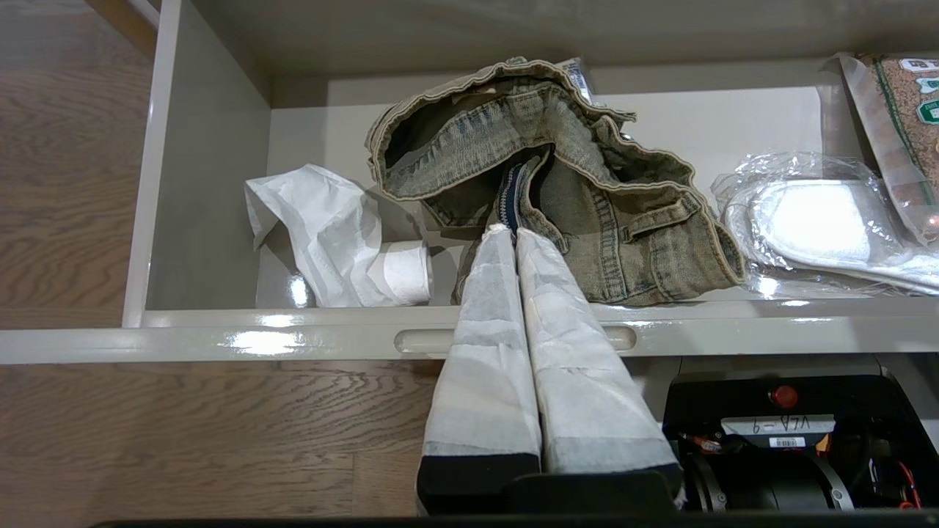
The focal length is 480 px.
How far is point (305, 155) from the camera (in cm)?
50.4
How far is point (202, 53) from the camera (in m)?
0.392
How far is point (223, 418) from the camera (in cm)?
80.2
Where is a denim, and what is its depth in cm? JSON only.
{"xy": [503, 129], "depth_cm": 32.6}
